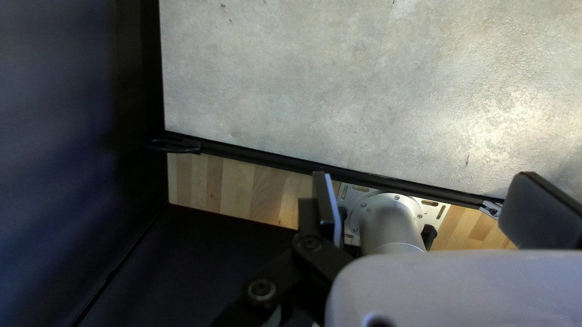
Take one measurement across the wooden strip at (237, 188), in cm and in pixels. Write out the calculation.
Actual size ≈ 5.6 cm
Edge pixels: (222, 186), (252, 190)
Size in pixels = √((252 − 222)² + (190 − 186)²) = 30 px
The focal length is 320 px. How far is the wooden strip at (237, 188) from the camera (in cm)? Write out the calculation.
Depth = focal length × actual size / size in pixels = 320 × 5.6 / 30 = 59.7 cm
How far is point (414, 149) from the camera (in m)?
0.490
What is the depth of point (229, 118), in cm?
50.3
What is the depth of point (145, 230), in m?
0.902
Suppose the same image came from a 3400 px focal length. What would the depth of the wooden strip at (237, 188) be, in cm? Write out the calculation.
Depth = focal length × actual size / size in pixels = 3400 × 5.6 / 30 = 634.7 cm
